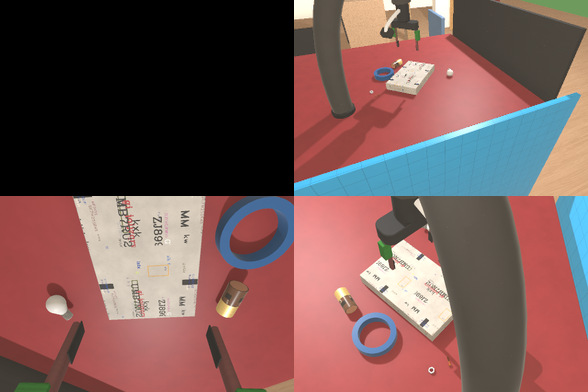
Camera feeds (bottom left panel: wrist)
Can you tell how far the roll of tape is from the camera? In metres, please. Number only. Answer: 0.267
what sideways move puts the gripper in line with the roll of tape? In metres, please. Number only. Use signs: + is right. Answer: 0.186
